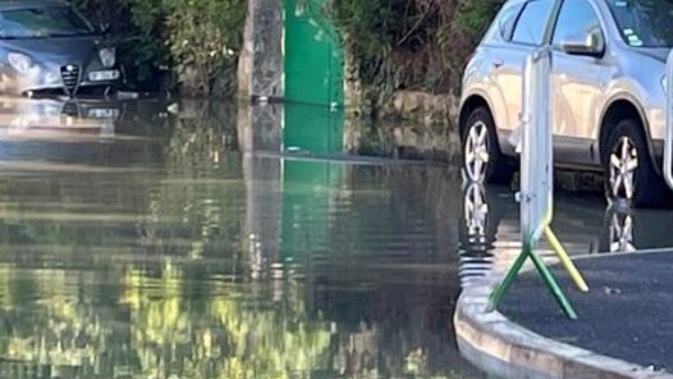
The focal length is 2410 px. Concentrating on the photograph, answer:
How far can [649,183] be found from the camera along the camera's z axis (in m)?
18.0

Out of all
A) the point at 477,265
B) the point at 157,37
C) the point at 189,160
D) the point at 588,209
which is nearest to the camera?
the point at 477,265

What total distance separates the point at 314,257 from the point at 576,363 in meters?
4.72

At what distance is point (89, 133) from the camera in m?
28.1

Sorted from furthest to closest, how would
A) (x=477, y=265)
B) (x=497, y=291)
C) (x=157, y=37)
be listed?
(x=157, y=37), (x=477, y=265), (x=497, y=291)

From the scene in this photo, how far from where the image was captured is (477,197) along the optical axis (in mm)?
19518

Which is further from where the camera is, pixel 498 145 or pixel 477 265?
pixel 498 145

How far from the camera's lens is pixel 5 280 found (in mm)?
13599

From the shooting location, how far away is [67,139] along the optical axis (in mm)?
26747

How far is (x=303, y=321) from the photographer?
12004 millimetres

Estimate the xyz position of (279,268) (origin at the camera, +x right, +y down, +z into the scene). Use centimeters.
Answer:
(-33, 46, 1421)

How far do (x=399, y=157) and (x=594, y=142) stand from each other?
5868 mm

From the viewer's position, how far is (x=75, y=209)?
707 inches

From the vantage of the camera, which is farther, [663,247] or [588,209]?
[588,209]

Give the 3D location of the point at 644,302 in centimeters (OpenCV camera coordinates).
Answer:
(153, 56, 1192)

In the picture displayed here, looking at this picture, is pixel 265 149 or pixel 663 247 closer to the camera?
pixel 663 247

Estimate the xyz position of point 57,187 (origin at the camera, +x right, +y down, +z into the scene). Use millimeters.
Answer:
(-2281, -14, 19824)

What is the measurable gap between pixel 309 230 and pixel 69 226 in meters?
1.67

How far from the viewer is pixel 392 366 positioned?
35.3ft

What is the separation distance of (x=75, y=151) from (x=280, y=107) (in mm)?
10696

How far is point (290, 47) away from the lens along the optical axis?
36.5 meters

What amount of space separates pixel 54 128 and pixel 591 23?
11257mm

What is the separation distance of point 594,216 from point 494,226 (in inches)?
45.0
